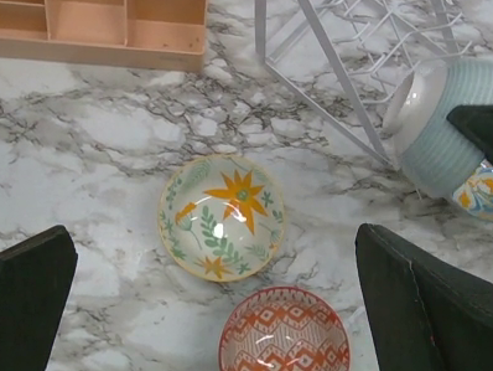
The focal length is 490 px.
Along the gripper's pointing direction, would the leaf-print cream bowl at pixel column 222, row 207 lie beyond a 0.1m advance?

Yes

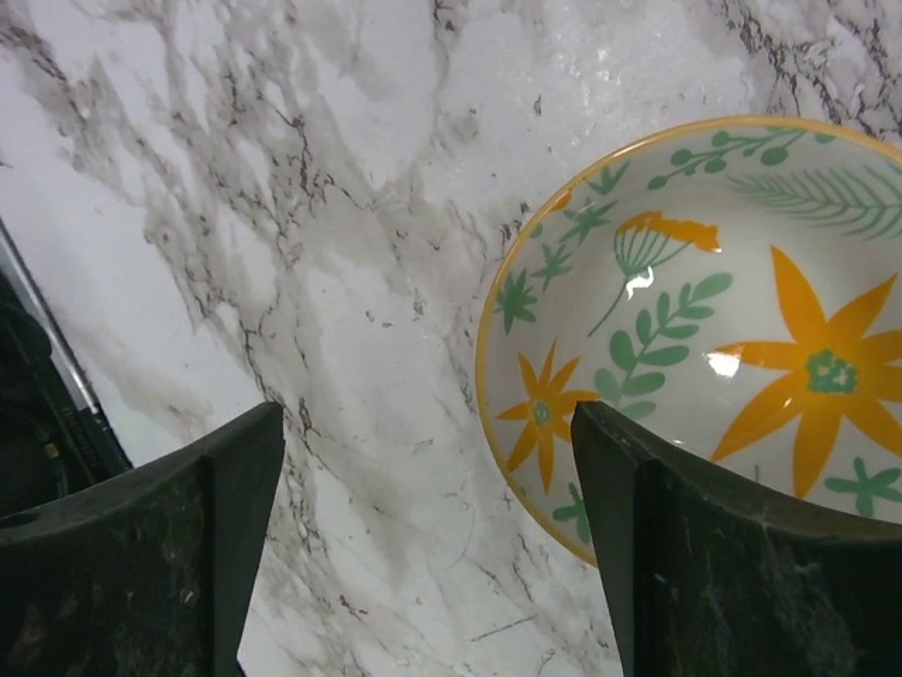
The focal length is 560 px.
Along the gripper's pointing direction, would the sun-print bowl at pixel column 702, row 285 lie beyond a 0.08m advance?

No

